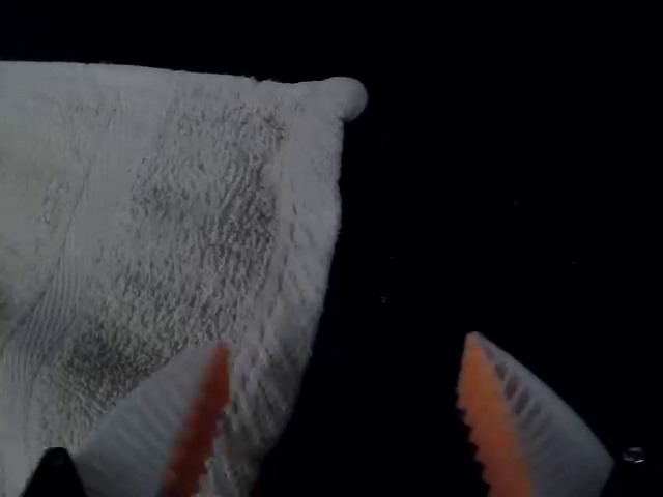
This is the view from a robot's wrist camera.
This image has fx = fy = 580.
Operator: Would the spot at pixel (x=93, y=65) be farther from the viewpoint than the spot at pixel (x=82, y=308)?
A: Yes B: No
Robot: A: Yes
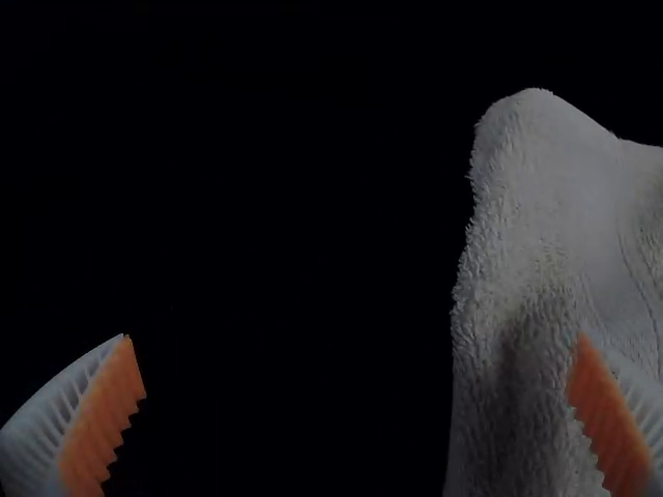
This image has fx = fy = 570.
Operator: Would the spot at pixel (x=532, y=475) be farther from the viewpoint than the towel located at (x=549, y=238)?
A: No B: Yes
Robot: A: No
